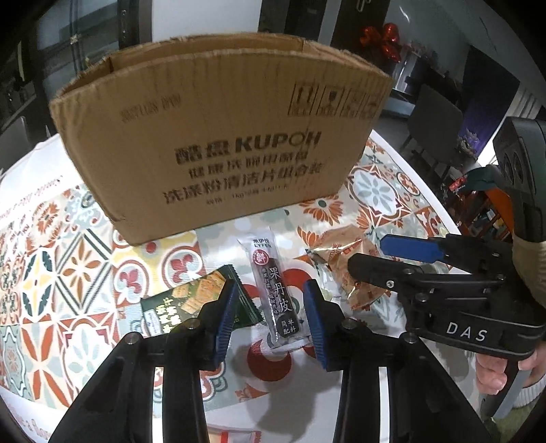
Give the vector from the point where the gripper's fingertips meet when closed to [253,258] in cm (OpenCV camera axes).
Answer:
(-1.3, -1.4, 3.6)

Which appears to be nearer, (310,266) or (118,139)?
(118,139)

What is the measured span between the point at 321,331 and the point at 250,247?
0.106 metres

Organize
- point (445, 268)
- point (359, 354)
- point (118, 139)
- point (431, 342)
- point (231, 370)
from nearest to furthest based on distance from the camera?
point (359, 354)
point (118, 139)
point (231, 370)
point (431, 342)
point (445, 268)

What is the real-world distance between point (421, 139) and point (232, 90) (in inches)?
60.02

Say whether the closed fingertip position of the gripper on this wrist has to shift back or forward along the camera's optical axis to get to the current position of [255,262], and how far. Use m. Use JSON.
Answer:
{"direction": "forward", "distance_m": 0.034}

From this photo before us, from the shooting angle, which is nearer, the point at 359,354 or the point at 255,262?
the point at 359,354

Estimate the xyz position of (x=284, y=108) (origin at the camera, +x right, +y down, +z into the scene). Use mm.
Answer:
(9, -75, 111)

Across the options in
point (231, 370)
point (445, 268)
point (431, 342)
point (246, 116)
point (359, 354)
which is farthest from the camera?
point (445, 268)

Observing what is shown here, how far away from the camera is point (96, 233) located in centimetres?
17.0

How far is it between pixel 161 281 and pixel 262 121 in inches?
5.77

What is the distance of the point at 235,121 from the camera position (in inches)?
4.27

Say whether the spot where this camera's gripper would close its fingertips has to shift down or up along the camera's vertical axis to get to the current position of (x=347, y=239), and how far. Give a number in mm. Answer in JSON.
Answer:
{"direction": "up", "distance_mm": 28}

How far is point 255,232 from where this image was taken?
7.66 inches

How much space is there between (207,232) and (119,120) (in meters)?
0.130

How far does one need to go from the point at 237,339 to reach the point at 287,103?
0.167m

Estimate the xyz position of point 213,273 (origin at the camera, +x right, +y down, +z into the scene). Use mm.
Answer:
(-45, 33, 160)

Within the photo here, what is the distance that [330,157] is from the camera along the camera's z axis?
16.9cm

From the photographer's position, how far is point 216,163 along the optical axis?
0.131m

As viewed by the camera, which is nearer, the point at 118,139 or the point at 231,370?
the point at 118,139

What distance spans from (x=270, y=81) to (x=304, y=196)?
134mm

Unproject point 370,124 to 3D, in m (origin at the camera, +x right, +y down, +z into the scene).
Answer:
(0.085, -0.091, 0.147)

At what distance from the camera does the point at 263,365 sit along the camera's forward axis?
0.443 ft

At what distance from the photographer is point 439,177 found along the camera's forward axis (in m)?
1.306

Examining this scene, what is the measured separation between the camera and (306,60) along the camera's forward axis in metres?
0.085

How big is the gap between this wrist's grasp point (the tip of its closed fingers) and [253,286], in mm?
42

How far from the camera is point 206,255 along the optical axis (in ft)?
0.583
